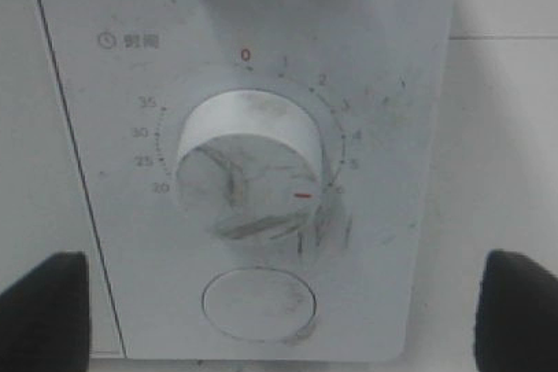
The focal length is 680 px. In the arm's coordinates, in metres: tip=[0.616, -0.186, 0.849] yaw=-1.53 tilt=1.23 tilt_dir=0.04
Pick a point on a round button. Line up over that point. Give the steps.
Round button: pixel (254, 304)
Where the gripper would land: below the image
Gap right in the image: about -0.008 m
Gap up in the image: about 0.055 m
Image right, in the arm's axes = (cos(yaw), sin(yaw)) = (cos(-1.53), sin(-1.53)) = (0.041, -0.999)
Image up, in the arm's axes = (-sin(yaw), cos(yaw)) = (0.999, 0.041)
Move = gap right * image right + gap up * image up = -0.008 * (0.041, -0.999) + 0.055 * (0.999, 0.041) = (0.055, 0.010) m
Goal = tip + move = (0.616, -0.186) + (0.055, 0.010) = (0.671, -0.176) m
Length of the move = sqrt(0.055^2 + 0.010^2) = 0.056 m
Lined up to begin with (within 0.02 m)? 0.056 >= 0.02, so no
